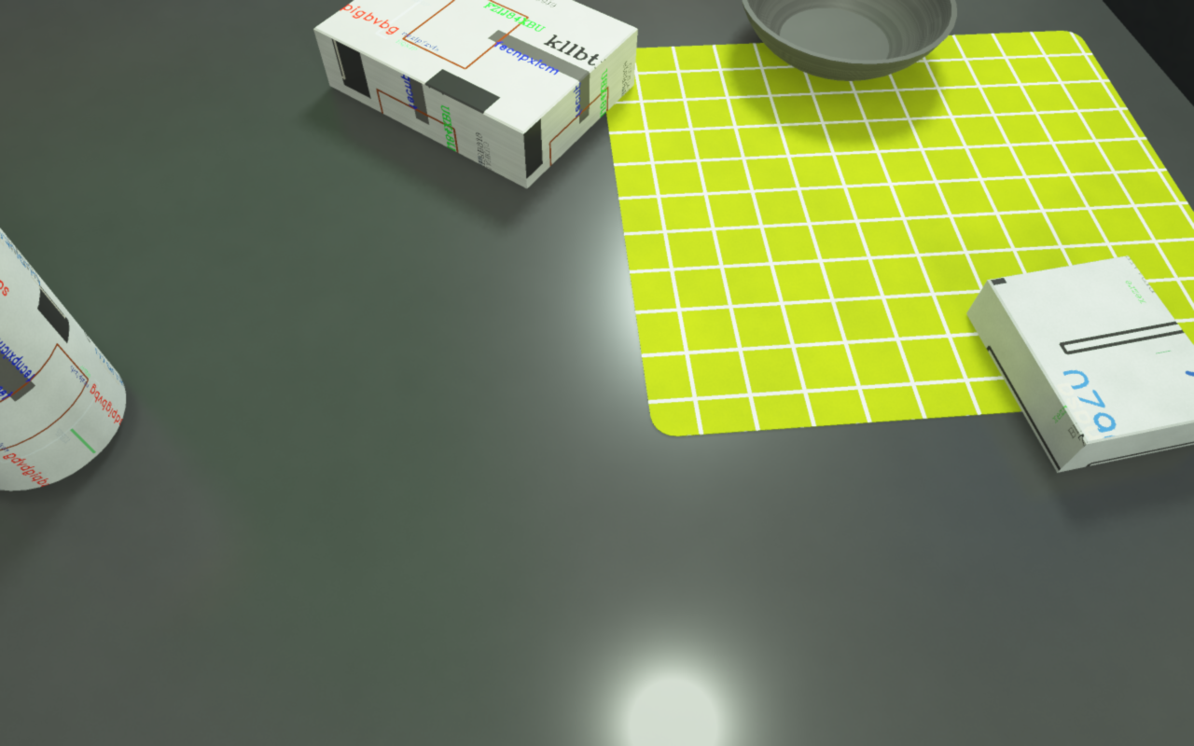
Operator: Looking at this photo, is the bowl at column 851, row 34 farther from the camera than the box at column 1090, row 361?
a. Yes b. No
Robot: a. Yes
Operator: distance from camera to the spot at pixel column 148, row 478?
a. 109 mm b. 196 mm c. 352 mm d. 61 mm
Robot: c. 352 mm
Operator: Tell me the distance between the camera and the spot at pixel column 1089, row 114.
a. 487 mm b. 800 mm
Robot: a. 487 mm
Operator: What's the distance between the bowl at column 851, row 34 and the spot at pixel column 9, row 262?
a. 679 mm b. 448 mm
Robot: b. 448 mm
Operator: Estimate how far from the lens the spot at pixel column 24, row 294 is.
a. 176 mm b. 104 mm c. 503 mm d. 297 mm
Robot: d. 297 mm
